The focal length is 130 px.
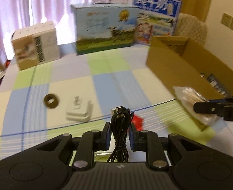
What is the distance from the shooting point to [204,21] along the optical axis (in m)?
0.770

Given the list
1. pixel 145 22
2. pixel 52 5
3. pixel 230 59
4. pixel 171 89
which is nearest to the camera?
pixel 171 89

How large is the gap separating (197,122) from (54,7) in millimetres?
1482

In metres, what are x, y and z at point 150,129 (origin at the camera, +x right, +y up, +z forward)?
(0.085, -0.088, 0.327)

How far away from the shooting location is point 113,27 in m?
0.514

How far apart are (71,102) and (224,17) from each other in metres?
1.082

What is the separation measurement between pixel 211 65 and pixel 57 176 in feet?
1.900

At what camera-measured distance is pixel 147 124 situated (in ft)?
1.109

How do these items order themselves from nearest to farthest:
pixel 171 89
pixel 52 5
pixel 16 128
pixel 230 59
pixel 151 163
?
1. pixel 151 163
2. pixel 16 128
3. pixel 171 89
4. pixel 230 59
5. pixel 52 5

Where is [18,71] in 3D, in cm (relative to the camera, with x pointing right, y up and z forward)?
(-39.1, 8.9, 42.7)

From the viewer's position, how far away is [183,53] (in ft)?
1.829

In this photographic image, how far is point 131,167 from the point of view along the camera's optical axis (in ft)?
0.193

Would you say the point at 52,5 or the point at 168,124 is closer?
the point at 168,124

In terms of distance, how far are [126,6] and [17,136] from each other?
0.585m

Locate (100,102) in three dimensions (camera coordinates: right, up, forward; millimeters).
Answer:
(-45, -20, 376)

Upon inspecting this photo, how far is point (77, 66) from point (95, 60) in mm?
78

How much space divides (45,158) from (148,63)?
50.1 centimetres

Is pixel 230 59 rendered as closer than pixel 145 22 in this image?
No

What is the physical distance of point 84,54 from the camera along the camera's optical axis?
0.541 meters

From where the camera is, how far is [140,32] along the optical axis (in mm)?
622

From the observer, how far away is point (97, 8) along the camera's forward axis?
0.424 metres

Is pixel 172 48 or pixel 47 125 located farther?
pixel 172 48

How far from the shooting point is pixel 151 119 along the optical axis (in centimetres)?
34.9
